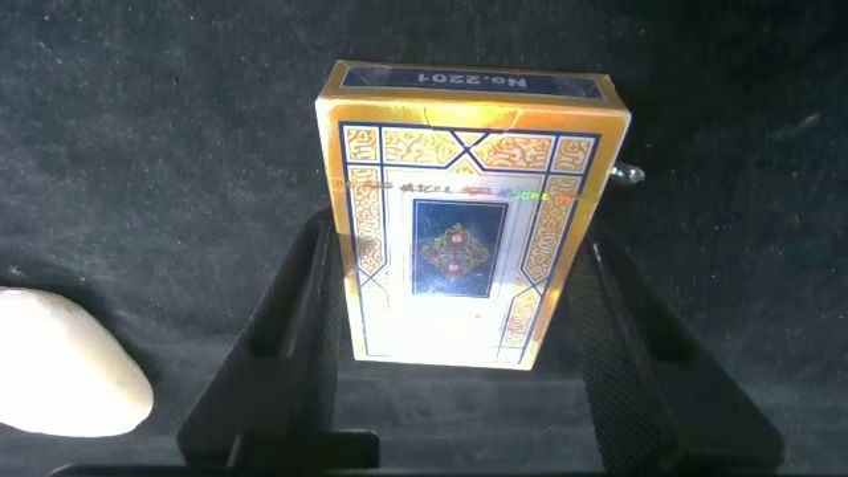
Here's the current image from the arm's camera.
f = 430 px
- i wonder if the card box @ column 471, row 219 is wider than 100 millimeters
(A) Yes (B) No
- B
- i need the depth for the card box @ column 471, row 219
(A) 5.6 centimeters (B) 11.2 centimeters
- B
